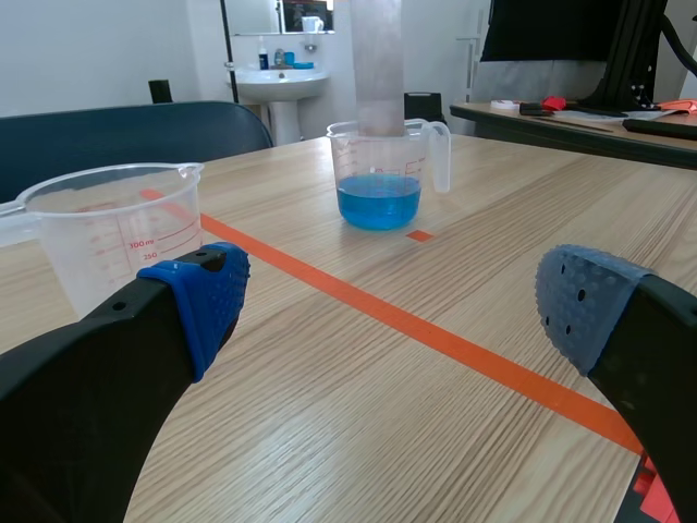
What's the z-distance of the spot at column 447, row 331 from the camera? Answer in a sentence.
Its depth is about 10.2 inches.
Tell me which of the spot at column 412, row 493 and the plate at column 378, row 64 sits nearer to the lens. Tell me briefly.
Closer: the spot at column 412, row 493
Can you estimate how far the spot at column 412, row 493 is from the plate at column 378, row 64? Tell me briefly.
Looks like 11.9 inches.
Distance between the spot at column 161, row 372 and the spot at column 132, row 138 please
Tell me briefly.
~26.2 inches
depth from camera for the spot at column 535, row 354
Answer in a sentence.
The camera is 9.4 inches from the spot at column 535, row 354.
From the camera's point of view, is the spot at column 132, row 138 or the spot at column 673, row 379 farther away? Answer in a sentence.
The spot at column 132, row 138 is farther.
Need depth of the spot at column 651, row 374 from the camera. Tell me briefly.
3.2 inches or so.
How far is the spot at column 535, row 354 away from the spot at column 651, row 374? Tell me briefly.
Looks like 6.6 inches.
